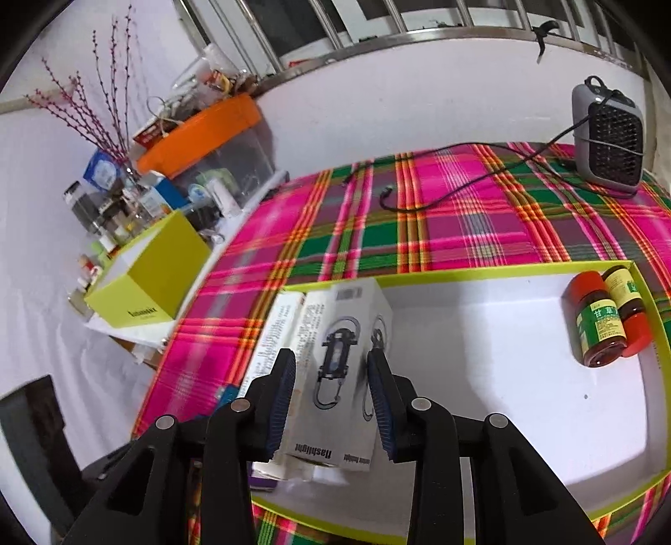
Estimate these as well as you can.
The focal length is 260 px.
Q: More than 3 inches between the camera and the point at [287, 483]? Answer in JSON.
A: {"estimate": true}
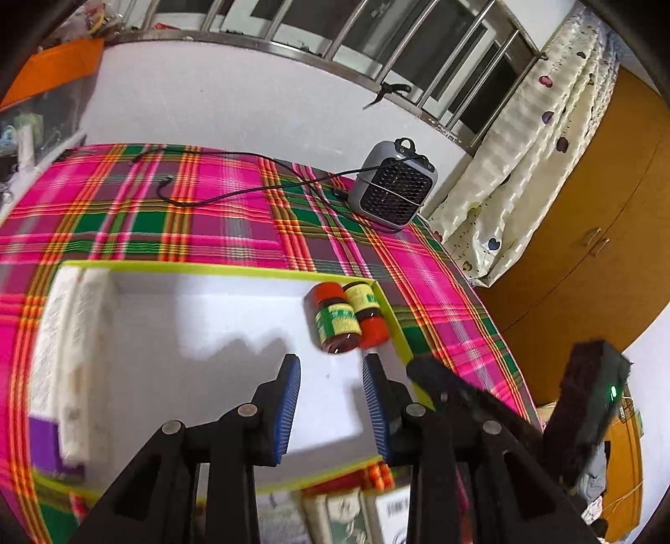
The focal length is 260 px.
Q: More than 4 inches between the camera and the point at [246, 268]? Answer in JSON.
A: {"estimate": true}
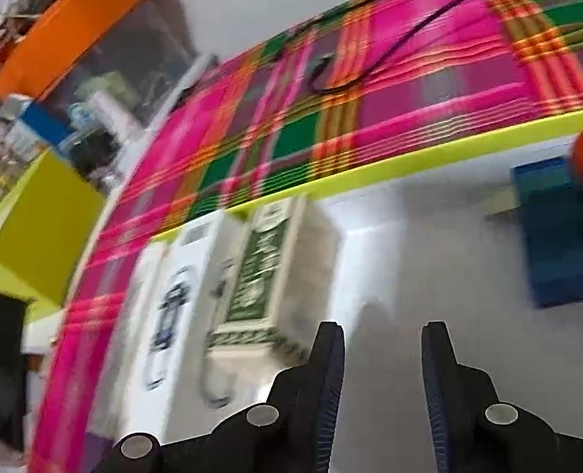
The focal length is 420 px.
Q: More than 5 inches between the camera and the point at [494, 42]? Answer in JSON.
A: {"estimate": true}
